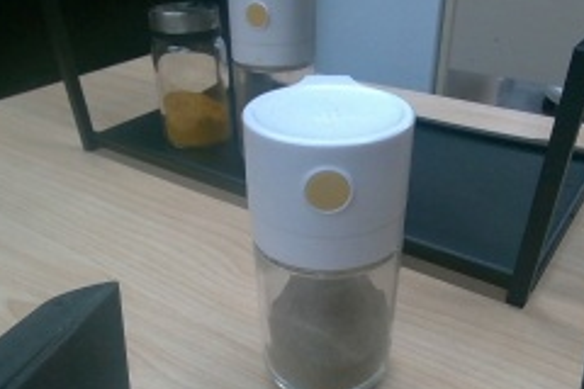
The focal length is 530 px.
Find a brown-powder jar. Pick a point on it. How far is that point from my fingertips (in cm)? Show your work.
Where the fingertips would meet: pixel (350, 301), depth ≈ 11.2 cm
Brown-powder jar: pixel (327, 241), depth ≈ 20.1 cm
Ahead = object depth - fingertip depth = 20.1 - 11.2 = 8.9 cm
Right of the fingertips ≈ -0.2 cm
Down from the fingertips ≈ -1.7 cm
Distance = √(ahead² + right² + down²) = √(8.9² + (-0.2)² + (-1.7)²) = 9.1 cm
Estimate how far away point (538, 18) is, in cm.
149.0
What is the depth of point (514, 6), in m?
1.513
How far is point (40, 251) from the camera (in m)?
0.378
